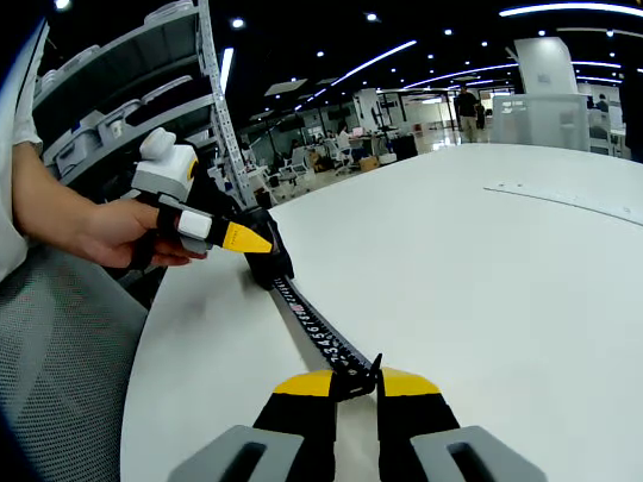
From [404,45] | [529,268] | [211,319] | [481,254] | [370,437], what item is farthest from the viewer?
[404,45]

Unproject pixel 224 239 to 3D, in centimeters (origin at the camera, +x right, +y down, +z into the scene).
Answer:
(-9.6, -0.2, 23.8)

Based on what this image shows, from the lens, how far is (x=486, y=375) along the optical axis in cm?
10.6

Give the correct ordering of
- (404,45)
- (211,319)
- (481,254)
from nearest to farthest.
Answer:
(481,254) → (211,319) → (404,45)

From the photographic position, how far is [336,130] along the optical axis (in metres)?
5.57

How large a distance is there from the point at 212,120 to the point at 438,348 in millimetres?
1636

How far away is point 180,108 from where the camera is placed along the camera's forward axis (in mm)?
858

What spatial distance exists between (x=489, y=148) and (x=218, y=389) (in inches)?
39.25

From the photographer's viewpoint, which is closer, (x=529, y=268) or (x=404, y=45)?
(x=529, y=268)

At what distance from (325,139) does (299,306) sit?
5.36 m

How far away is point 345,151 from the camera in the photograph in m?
4.98

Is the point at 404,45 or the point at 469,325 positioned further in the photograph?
the point at 404,45

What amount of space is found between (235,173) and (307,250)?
832 millimetres

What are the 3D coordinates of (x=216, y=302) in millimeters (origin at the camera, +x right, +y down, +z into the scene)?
(-132, 75, 289)

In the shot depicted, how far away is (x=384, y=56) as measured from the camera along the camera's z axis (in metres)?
4.19

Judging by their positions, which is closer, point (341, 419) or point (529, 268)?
point (341, 419)

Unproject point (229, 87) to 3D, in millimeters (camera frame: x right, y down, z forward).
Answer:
(-1910, -3036, 4131)

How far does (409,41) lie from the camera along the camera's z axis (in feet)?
11.78

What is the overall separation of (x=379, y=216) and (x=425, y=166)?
0.38 metres

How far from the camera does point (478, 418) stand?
86mm

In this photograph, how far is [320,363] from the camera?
16.0cm

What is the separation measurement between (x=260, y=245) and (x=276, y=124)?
235.75 inches

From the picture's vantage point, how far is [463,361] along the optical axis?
0.12m
